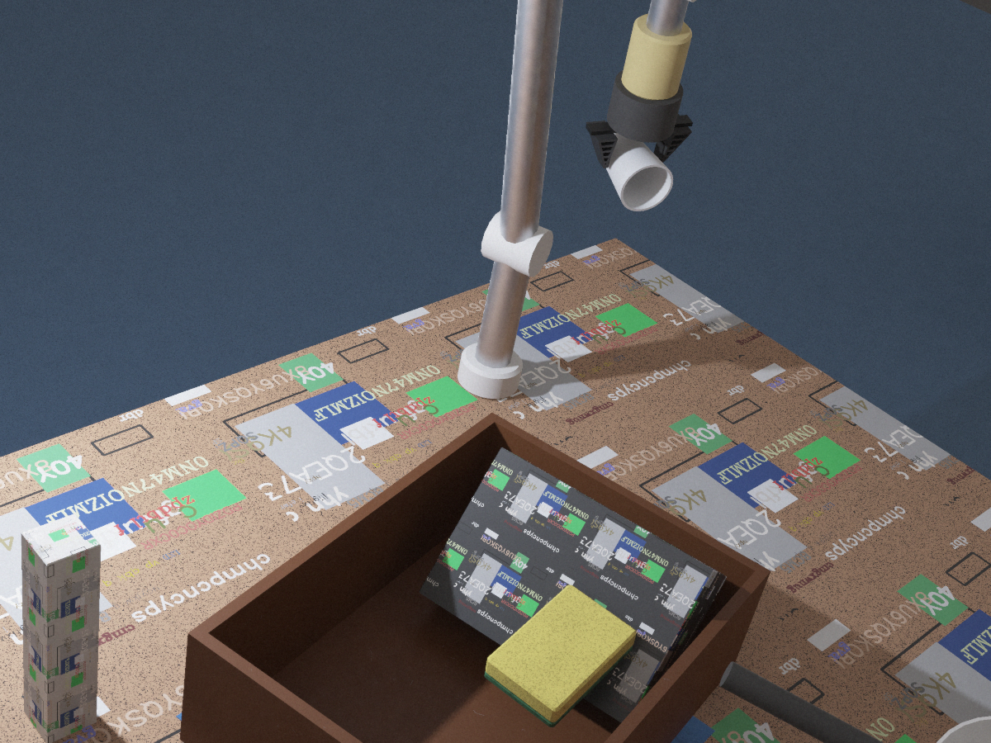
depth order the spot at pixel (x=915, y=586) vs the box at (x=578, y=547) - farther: the spot at pixel (x=915, y=586)
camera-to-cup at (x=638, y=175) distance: 176 centimetres
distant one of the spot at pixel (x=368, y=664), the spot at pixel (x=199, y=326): the spot at pixel (x=199, y=326)
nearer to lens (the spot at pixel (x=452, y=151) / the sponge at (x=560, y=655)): the sponge at (x=560, y=655)
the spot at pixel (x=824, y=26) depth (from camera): 498 centimetres
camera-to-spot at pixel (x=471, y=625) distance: 123 centimetres
